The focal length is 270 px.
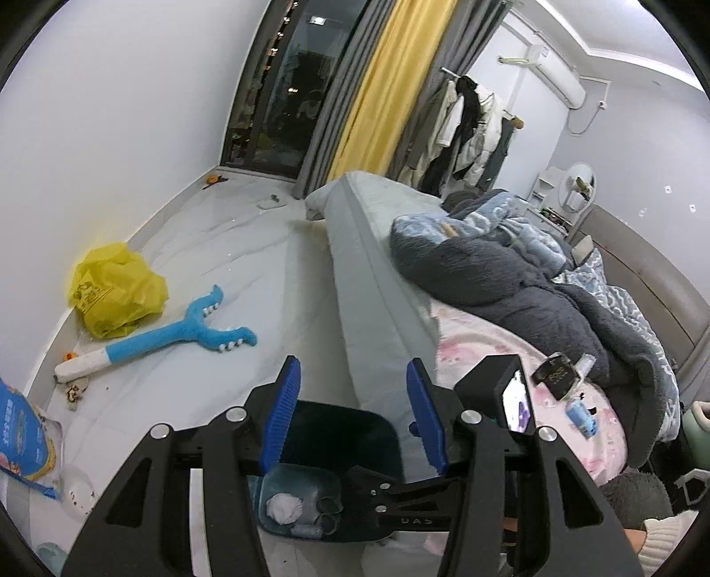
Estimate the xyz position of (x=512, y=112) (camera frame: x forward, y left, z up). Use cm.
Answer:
(177.0, -146.6, 167.4)

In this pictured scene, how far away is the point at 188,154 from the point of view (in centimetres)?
120.1

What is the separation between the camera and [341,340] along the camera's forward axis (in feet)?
3.059

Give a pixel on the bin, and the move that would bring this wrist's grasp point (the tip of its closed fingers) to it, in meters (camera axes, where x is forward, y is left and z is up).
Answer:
(355, 437), offset (0.320, -0.005, -0.226)

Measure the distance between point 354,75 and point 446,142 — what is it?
784 millimetres

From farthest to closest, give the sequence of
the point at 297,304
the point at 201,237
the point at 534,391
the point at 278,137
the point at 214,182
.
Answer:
the point at 278,137 > the point at 214,182 > the point at 201,237 > the point at 297,304 > the point at 534,391

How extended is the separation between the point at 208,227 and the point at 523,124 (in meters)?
2.573

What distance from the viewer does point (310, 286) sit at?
3.682 ft

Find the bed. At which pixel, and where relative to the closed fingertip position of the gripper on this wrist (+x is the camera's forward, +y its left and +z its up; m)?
(470, 337), offset (0.247, -0.174, -0.028)

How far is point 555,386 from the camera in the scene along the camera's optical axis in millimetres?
331

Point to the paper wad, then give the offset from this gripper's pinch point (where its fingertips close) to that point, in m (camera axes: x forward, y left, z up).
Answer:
[284, 508], offset (0.285, 0.139, -0.400)

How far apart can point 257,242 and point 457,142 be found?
5.016 feet

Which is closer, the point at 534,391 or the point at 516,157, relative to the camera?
the point at 534,391

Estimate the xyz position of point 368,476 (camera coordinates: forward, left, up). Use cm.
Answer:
(18.4, -1.2, -14.5)

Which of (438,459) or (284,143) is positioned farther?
(284,143)

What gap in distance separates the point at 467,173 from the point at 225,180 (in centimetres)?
195.6

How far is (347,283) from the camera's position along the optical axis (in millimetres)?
740

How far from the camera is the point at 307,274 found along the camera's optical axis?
118.0 centimetres

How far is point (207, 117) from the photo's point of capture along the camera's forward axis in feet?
4.112

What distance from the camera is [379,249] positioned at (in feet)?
2.097
